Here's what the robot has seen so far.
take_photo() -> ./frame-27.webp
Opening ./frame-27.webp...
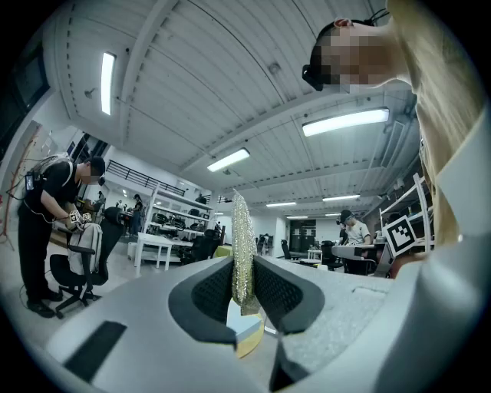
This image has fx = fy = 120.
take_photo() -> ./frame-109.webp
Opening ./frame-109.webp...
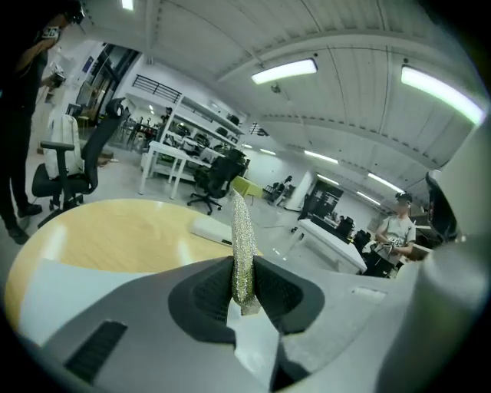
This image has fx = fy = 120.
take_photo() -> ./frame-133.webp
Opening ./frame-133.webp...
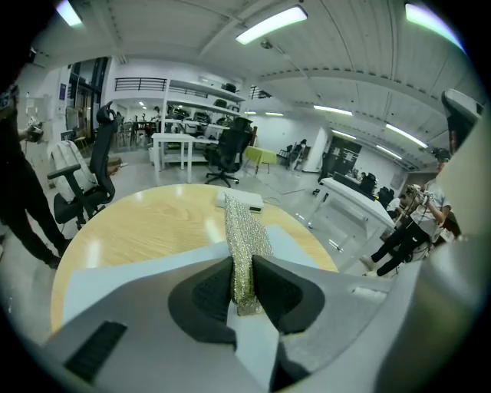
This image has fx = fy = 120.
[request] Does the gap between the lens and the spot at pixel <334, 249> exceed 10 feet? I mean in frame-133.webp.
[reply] no
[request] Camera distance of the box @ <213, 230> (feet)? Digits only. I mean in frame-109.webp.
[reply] 1.1
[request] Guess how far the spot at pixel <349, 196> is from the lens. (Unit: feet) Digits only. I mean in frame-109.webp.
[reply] 15.2
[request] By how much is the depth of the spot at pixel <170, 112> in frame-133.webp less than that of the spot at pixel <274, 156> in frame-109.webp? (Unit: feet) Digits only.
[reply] 13.9
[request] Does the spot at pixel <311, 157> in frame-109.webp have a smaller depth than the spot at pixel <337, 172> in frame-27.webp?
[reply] no
